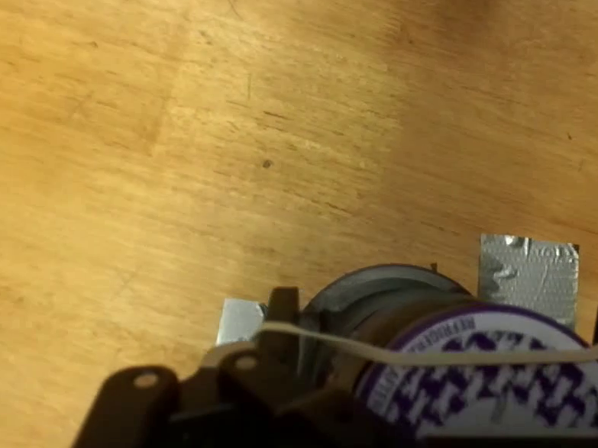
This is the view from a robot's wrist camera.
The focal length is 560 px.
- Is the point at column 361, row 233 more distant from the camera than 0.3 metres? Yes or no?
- No
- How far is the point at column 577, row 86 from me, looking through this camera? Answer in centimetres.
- ~26.7 centimetres
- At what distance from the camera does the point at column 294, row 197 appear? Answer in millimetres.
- ~262 millimetres
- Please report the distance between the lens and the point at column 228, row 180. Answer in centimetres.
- ~26.3 centimetres
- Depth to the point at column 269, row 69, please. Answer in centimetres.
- ~26.9 centimetres
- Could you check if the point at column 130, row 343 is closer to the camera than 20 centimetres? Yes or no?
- No
